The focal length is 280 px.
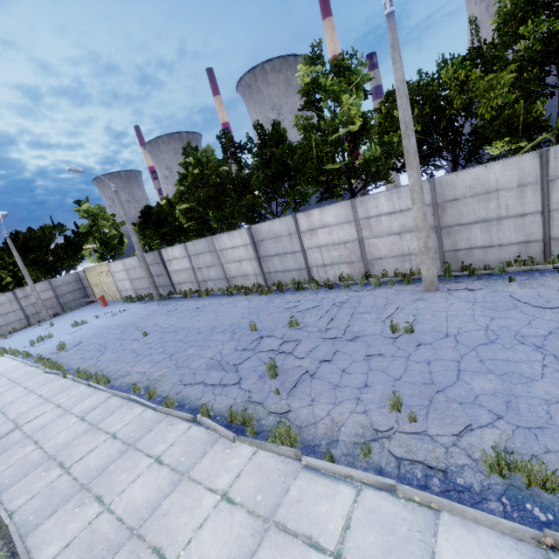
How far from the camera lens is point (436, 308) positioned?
862cm

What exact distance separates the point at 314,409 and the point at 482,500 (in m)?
2.99

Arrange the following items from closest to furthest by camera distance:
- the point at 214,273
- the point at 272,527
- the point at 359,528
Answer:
the point at 359,528
the point at 272,527
the point at 214,273

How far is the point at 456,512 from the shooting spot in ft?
11.2

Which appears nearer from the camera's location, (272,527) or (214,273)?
(272,527)

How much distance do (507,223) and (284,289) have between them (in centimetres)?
946

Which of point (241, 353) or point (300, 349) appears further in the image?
point (241, 353)

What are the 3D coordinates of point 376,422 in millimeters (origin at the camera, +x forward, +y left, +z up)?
(5047, -1743, -2579)

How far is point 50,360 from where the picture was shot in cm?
1297

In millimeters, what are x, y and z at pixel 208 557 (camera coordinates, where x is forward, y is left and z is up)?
(3756, 957, -3738)

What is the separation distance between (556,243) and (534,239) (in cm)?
56

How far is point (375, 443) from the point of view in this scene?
4.73 meters

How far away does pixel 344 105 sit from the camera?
44.8 ft

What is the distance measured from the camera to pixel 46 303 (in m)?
28.5

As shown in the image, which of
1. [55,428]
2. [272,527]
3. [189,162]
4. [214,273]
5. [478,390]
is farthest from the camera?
[189,162]

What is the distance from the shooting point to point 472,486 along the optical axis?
371 centimetres

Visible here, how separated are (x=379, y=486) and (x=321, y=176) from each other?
14639mm

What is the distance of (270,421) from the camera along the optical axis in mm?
5898

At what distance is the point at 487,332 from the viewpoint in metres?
6.80

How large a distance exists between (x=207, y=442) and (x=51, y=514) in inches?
115

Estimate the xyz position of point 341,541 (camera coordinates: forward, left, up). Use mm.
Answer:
(3527, -788, -3301)

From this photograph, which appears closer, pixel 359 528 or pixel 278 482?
pixel 359 528

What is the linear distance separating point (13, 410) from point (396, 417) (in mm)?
12674
